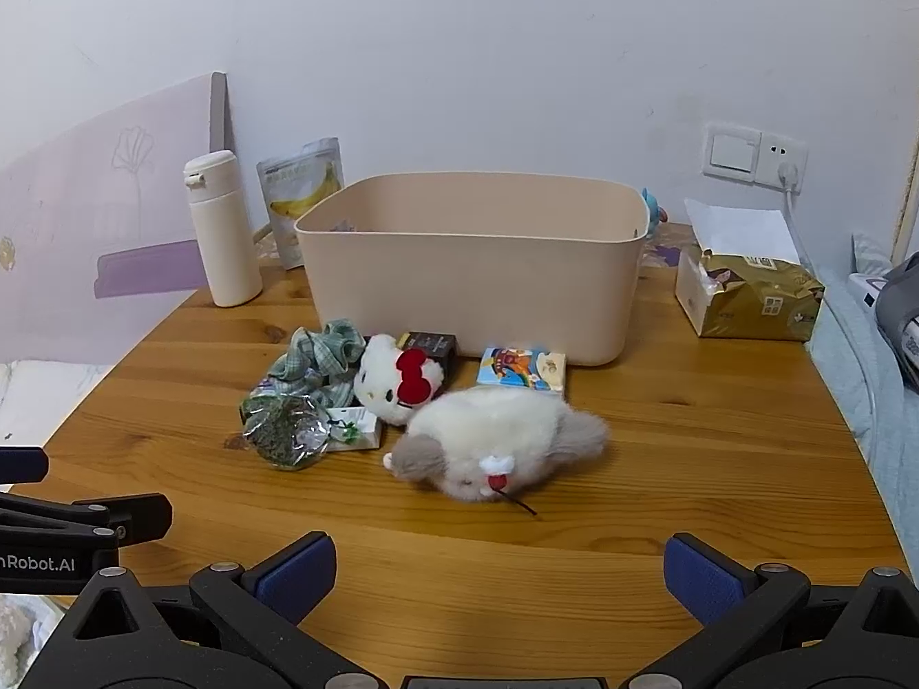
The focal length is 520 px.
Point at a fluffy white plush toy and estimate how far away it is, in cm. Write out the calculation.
Location: (394, 379)
Edges: (377, 415), (413, 348)
Apparent size = √((413 - 377)² + (415 - 348)²) = 76 px
Real size ≈ 5.2 cm
Depth = focal length × real size / apparent size = 520 × 5.2 / 76 = 35.6 cm
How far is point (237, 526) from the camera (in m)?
0.30
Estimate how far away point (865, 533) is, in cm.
28.5
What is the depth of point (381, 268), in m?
0.38
